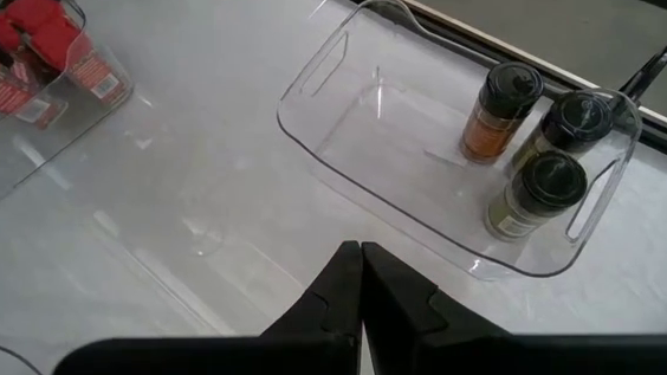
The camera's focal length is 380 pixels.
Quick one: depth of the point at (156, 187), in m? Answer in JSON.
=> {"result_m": 0.431}
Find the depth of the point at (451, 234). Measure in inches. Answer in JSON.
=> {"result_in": 14.9}
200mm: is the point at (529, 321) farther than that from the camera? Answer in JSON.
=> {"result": true}
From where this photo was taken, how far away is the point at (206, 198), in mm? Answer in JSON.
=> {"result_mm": 420}
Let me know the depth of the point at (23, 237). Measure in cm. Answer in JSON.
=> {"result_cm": 42.4}
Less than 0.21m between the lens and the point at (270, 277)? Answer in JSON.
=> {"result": false}
